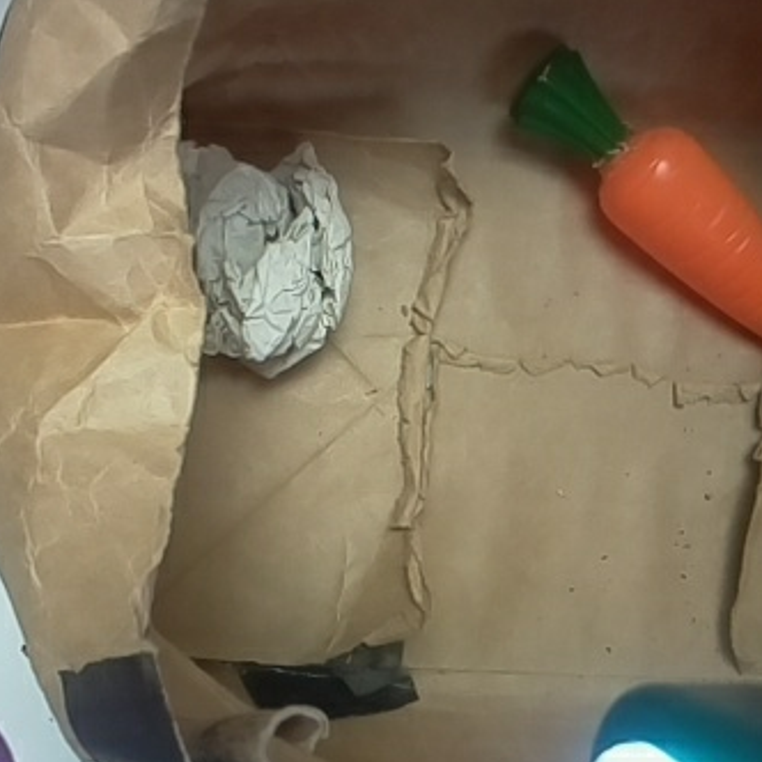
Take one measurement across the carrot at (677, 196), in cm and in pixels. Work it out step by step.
Actual size: about 2.8 cm
Opposite edges: (635, 244), (712, 159)
Apparent size = sqrt((712 - 635)^2 + (244 - 159)^2) = 115 px
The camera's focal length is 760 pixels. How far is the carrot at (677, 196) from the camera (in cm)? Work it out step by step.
Depth = focal length * actual size / apparent size = 760 * 2.8 / 115 = 18.5 cm
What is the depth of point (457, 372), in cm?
21.7
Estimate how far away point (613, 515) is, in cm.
22.1
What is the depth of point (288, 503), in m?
0.220
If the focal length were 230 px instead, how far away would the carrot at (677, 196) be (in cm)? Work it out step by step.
Depth = focal length * actual size / apparent size = 230 * 2.8 / 115 = 5.6 cm
